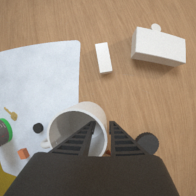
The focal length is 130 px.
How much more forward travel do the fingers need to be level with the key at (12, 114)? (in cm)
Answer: Close to 7.1 cm.
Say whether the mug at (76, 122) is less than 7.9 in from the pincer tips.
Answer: Yes.
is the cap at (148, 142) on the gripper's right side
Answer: Yes.
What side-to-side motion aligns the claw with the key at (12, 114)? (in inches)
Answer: About 8.5 in left.
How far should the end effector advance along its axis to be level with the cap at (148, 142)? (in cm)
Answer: 5.9 cm along the approach axis.
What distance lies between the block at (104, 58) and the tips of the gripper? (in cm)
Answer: roughly 11.5 cm
